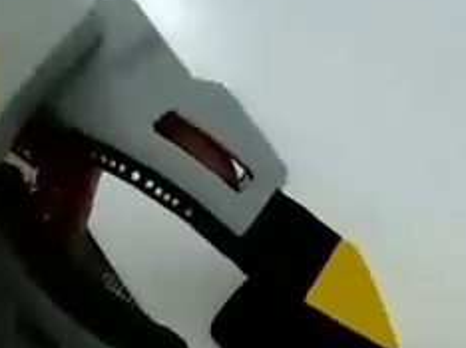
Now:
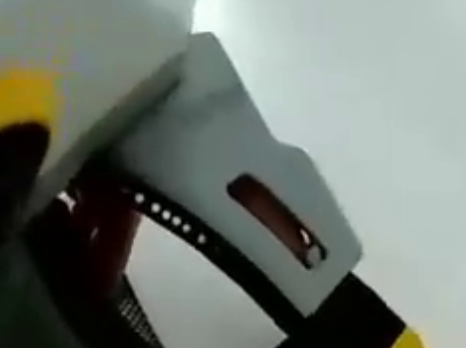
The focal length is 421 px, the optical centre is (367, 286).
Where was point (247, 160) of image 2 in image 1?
[171, 98]
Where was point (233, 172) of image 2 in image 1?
[159, 111]
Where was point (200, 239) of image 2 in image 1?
[134, 176]
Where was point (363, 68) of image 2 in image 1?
[305, 17]
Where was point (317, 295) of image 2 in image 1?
[248, 214]
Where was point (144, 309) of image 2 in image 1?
[116, 271]
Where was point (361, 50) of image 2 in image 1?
[303, 1]
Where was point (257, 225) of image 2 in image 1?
[187, 152]
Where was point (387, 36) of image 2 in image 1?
out of view
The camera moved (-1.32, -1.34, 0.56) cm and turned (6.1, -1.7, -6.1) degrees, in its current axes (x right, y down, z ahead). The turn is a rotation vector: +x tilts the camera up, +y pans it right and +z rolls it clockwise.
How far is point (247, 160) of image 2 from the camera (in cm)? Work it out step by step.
Same point in image 1: (171, 98)
Lens distortion: too large to triangulate
Estimated depth ≈ 8.5 cm
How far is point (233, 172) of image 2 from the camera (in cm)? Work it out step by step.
Same point in image 1: (159, 111)
Lens distortion: too large to triangulate
Estimated depth ≈ 8.4 cm
